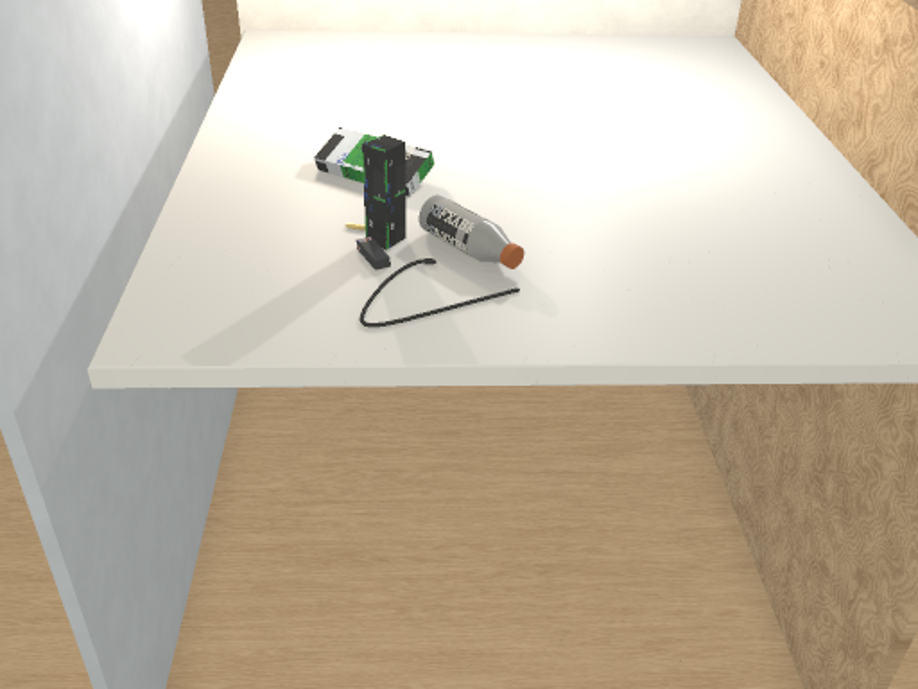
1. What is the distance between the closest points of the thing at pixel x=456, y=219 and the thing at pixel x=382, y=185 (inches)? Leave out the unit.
0.7
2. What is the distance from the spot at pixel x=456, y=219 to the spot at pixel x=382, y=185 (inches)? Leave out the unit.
4.0
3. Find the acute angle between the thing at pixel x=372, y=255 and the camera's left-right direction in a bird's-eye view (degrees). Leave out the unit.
62
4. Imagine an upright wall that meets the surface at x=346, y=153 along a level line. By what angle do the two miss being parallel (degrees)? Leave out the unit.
70
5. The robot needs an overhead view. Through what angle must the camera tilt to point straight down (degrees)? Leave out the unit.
54
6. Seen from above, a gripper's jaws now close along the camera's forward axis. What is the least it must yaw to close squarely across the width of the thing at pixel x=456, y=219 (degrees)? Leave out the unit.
47
